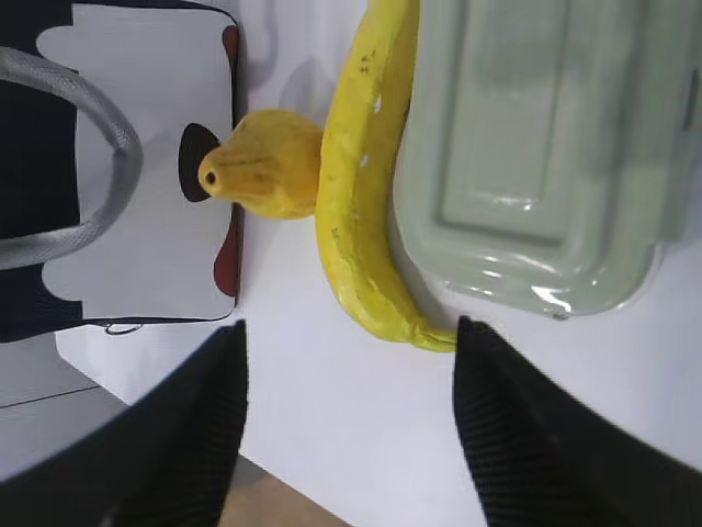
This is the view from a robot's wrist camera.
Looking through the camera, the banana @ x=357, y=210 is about 29.4 cm away.
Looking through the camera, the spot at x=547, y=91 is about 18.5 cm away.
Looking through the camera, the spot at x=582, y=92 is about 17.6 cm away.
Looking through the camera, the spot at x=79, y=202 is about 32.9 cm away.
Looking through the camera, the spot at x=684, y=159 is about 16.6 cm away.
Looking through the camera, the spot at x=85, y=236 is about 30.0 cm away.
